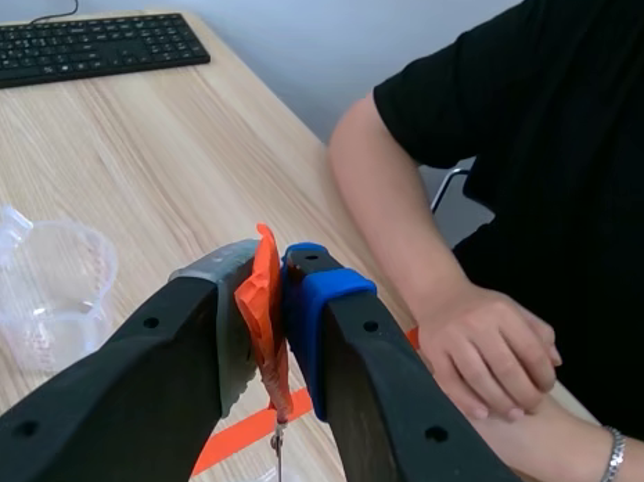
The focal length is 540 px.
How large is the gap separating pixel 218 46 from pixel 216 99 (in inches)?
5.49

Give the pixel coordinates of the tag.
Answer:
[262, 299]

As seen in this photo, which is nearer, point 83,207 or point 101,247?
point 101,247

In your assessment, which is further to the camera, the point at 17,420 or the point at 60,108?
the point at 60,108

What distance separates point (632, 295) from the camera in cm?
53.3

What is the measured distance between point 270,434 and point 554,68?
1.395 feet

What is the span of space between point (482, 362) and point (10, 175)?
486 mm

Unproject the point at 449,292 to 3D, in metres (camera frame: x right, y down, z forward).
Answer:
(0.113, 0.046, 0.478)

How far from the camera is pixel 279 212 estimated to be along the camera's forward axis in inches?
23.26

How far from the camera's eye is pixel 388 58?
0.88m

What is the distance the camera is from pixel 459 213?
0.99m

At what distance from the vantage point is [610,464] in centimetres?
38.9

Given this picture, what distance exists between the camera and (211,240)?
54.4 centimetres

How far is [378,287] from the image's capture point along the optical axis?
54.6cm

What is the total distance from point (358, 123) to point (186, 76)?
27.0 cm

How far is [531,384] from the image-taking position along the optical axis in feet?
1.28

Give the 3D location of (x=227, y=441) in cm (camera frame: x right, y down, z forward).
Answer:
(-7.1, 15.1, 40.7)

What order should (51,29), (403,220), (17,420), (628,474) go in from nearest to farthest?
(17,420) → (628,474) → (403,220) → (51,29)
